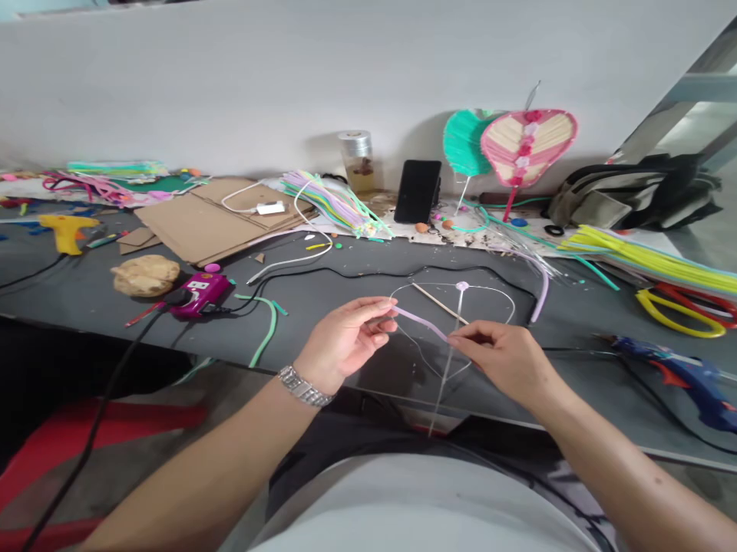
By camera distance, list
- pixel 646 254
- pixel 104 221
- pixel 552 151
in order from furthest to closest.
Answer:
pixel 104 221 > pixel 552 151 > pixel 646 254

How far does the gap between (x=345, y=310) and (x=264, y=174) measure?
660 mm

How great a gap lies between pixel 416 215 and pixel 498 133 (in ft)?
0.770

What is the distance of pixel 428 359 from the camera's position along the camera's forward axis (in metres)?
0.340

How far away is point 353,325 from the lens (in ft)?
0.878

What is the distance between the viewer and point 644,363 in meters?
0.306

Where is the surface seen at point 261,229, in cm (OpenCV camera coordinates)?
(-22.9, -13.4, 54.9)

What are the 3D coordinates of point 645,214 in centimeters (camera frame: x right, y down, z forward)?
(51.7, -15.3, 44.3)

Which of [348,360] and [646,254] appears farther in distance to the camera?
[646,254]

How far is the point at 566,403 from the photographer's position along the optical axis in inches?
7.69

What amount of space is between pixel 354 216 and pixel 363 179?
188 millimetres

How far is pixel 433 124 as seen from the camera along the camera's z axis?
0.531 meters

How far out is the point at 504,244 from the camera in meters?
0.480

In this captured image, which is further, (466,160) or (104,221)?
(104,221)

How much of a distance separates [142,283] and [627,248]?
81.4 centimetres

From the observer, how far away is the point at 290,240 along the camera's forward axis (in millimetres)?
546

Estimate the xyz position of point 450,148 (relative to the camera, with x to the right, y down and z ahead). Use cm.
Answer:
(16.1, -33.1, 47.9)

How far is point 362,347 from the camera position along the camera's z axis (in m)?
0.288

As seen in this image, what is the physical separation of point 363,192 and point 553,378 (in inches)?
25.35

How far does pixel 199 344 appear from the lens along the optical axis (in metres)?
0.391

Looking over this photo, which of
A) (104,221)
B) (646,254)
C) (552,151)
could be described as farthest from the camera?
(104,221)

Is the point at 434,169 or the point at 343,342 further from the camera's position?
the point at 434,169

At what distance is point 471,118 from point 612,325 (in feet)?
1.698
